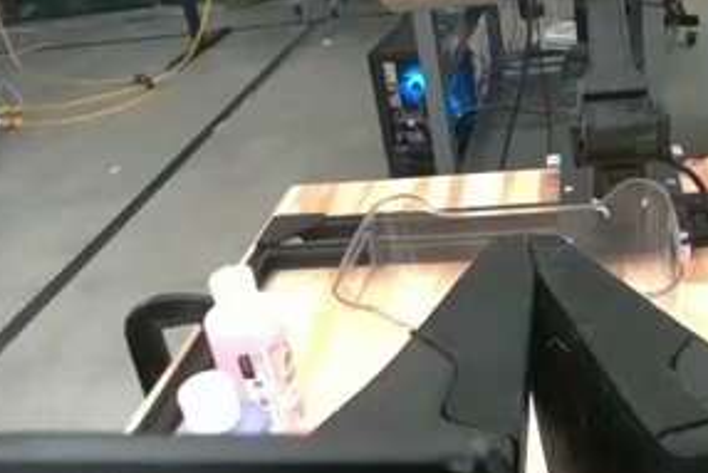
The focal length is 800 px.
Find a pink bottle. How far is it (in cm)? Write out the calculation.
Position in the image: (246, 333)
Edge pixels: (216, 363), (286, 338)
Size in the image = √((286 − 216)² + (363 − 338)²) = 74 px
Actual size ≈ 4.6 cm
Depth = focal length × actual size / size in the image = 800 × 4.6 / 74 = 49.7 cm
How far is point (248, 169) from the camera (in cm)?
307.7
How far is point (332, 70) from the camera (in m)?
4.021
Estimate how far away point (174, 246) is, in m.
2.608
